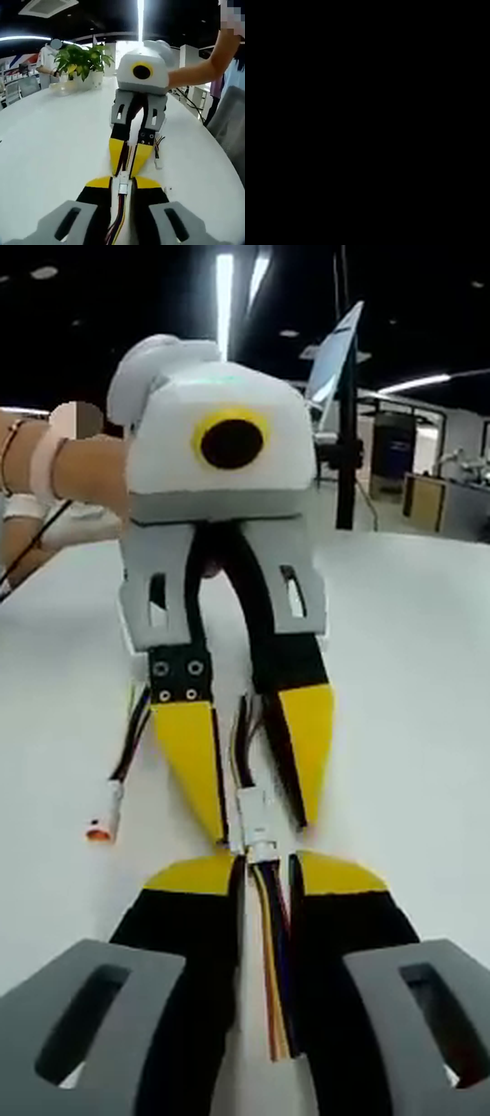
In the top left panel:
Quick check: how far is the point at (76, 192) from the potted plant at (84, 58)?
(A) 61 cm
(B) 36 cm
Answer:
A
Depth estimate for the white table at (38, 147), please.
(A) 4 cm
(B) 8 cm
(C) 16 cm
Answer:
C
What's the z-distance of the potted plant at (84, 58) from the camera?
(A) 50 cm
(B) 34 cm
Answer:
A
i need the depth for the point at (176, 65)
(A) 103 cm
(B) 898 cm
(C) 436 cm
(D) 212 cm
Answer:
C
